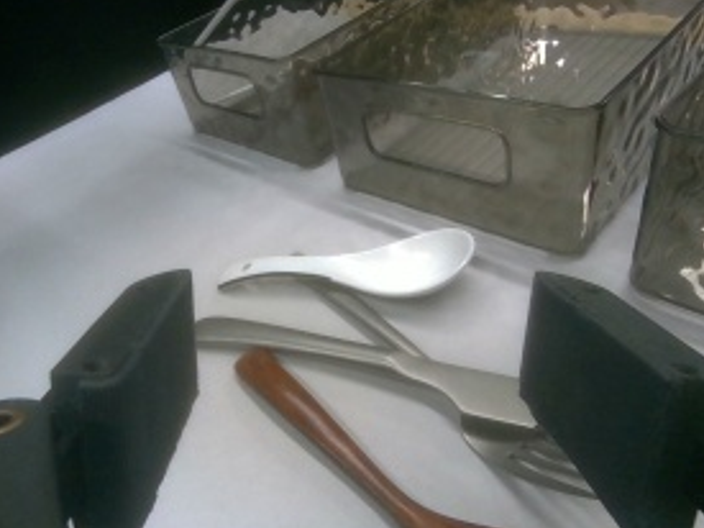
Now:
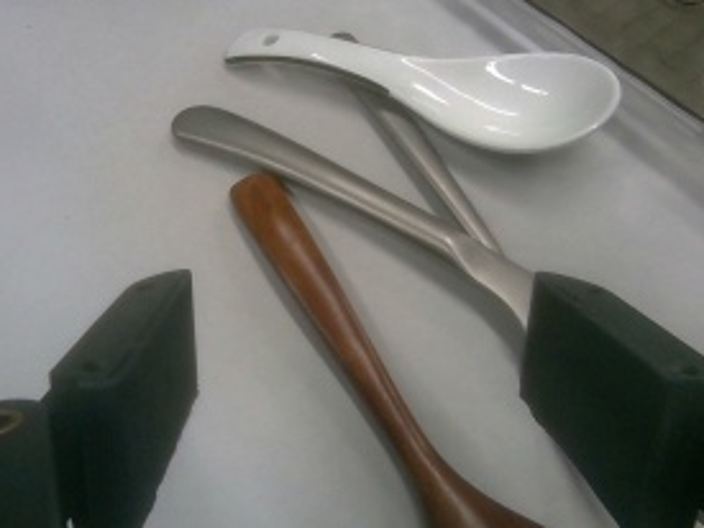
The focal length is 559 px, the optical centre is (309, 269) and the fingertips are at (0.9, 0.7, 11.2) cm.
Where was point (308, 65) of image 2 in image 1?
[274, 276]
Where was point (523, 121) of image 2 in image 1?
[422, 274]
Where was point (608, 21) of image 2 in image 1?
[466, 207]
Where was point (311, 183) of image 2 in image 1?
[289, 347]
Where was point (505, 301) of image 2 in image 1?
[438, 387]
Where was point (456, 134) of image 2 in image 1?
[380, 293]
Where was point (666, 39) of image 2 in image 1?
[503, 208]
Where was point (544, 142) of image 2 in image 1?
[437, 281]
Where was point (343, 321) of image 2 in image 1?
[328, 432]
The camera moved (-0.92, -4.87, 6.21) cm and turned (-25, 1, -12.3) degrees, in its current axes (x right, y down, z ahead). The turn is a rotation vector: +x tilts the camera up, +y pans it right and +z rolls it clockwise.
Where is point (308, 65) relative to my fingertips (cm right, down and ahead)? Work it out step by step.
Same point in image 1: (274, 276)
Lens distortion: small
Corrected for the turn = (274, 276) rotated by (25, -1, 12.3) degrees = (288, 9)
Disparity in y = 9 - 65 = -56 px
Pixels from centre = 9 - 269 = -260 px
Depth = (focal length * move down - pixels from centre * move ahead) / disparity = (559 * (-4.87) - (-260) * 6.21) / (-56) = (-2722.33 - (-1614.6)) / (-56) = -1107.73 / (-56) = 19.8 cm
Right of the camera = (x - centre x) * depth / focal length = (308 - 309) * 19.8 / 559 = 0.0 cm
Down from the camera = (y - centre y) * depth / focal length = (65 - 269) * 19.8 / 559 = -7.2 cm
From the fingertips = (right, down, depth) - fingertips = (0.0, -7.2, 19.8) - (0.9, 0.7, 11.2) = (-0.9, -7.9, 8.6) cm
Would closing now pinch that exact spot? no
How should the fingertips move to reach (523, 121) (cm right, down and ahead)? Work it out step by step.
Same point in image 1: (422, 274)
Lens distortion: small
Corrected for the turn = (422, 274) rotated by (25, -1, 12.3) degrees = (445, 44)
Disparity in x = 445 - 523 = -78 px
Pixels from centre = 445 - 309 = 136 px
Depth = (focal length * move right - pixels from centre * move ahead) / disparity = (559 * (-0.92) - 136 * 6.21) / (-78) = (-514.28 - 844.56) / (-78) = -1358.84 / (-78) = 17.4 cm
Right of the camera = (x - centre x) * depth / focal length = (523 - 309) * 17.4 / 559 = 6.7 cm
Down from the camera = (y - centre y) * depth / focal length = (121 - 269) * 17.4 / 559 = -4.6 cm
From the fingertips = (right, down, depth) - fingertips = (6.7, -4.6, 17.4) - (0.9, 0.7, 11.2) = (5.8, -5.3, 6.2) cm
Would closing now pinch that exact spot? no
